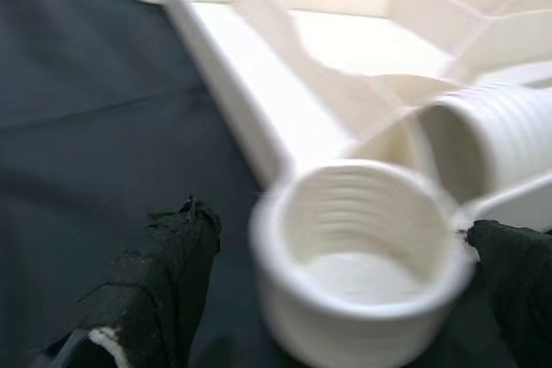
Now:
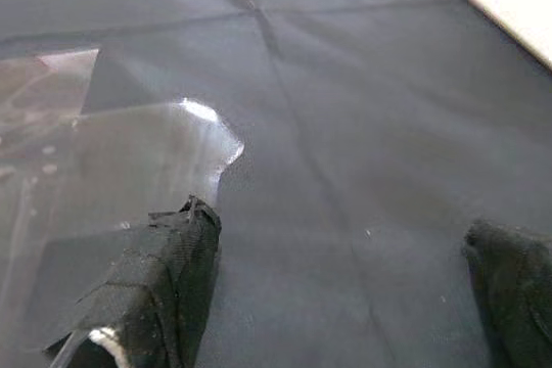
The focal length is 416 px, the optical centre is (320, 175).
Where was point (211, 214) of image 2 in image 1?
on the gripper
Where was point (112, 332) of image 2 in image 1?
on the gripper
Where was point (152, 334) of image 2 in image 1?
on the gripper
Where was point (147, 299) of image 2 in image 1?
on the gripper
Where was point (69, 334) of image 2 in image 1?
on the gripper
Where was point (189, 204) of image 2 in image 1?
on the gripper
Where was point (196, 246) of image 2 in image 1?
on the gripper
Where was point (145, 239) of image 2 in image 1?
on the gripper
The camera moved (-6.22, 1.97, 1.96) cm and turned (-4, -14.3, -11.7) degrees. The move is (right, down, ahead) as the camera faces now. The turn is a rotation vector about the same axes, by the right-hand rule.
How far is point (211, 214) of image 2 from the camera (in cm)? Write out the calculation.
In image 1: it moves with the camera, so can't triangulate
Depth ≈ 9.4 cm
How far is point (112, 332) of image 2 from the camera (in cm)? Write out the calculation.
In image 1: it moves with the camera, so can't triangulate
Depth ≈ 5.7 cm
